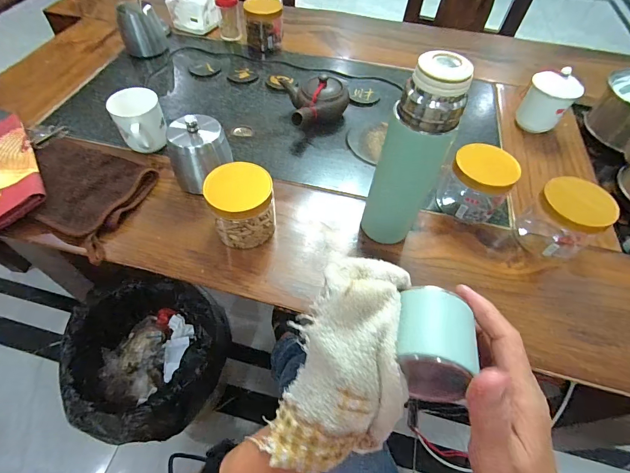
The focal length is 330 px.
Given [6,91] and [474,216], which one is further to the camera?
[6,91]

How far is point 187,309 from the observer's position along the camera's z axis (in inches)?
30.02

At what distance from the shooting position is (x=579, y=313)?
41.9 centimetres

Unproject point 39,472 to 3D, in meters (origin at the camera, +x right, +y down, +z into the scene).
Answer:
(-0.744, 0.636, 0.867)

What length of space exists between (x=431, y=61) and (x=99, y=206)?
44.5 cm

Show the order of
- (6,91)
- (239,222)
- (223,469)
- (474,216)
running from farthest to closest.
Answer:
(6,91) > (474,216) > (239,222) > (223,469)

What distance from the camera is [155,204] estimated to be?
485 millimetres

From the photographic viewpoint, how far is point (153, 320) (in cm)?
87.3

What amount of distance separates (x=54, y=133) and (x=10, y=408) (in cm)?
86.0

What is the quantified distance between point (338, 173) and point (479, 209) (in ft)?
0.704

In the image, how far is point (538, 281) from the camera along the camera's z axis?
43.6 centimetres

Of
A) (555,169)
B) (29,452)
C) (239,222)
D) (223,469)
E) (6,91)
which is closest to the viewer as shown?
(223,469)

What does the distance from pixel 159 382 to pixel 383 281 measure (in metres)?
0.723

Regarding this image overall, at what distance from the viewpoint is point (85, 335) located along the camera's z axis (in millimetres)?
693

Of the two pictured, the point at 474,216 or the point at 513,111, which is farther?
the point at 513,111

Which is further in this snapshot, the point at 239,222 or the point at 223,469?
the point at 239,222

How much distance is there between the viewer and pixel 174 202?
494 mm

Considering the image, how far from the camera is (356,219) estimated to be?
48.1 centimetres

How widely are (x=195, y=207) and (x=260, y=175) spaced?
14.3 centimetres

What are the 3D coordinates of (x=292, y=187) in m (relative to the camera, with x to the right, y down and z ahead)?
(-0.036, -0.077, 0.520)

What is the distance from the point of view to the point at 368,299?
22.6 centimetres

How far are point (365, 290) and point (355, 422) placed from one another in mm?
86

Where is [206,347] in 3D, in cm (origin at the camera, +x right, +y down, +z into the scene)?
(-23.0, 23.4, 69.0)
